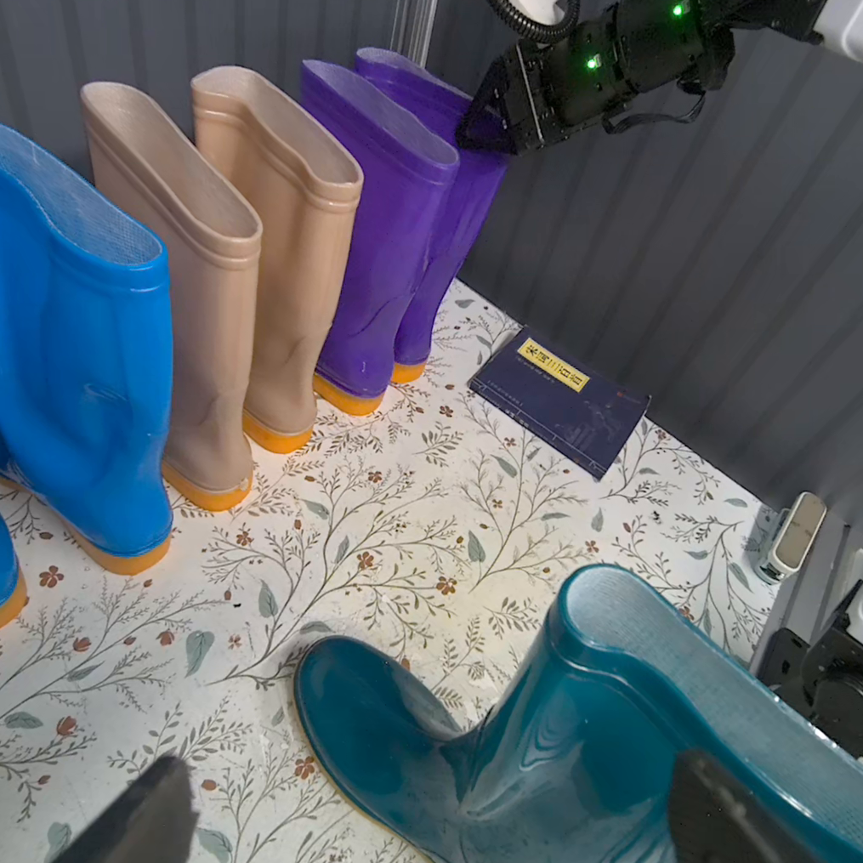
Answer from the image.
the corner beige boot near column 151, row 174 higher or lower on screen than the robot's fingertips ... higher
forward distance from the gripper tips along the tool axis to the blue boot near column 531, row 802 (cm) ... 10.0
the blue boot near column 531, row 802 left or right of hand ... right
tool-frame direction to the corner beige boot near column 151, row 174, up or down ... up
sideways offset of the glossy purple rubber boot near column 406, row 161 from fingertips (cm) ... left by 1.4
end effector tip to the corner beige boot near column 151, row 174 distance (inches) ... 13.1
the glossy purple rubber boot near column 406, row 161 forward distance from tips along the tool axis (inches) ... 15.7
